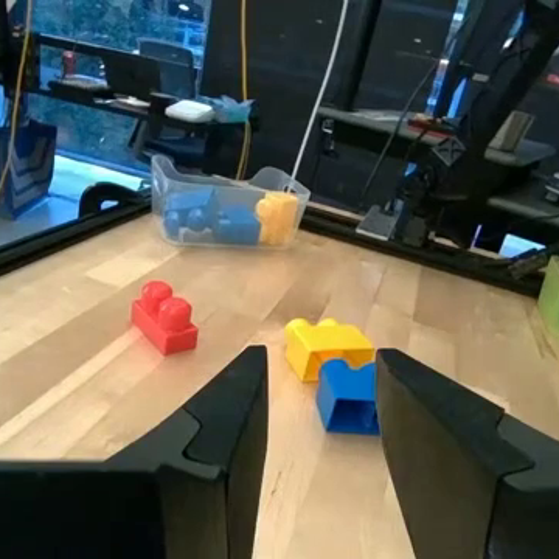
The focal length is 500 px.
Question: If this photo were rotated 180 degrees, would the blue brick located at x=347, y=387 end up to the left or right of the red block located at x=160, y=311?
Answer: left

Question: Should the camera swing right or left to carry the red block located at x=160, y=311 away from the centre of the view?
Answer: right

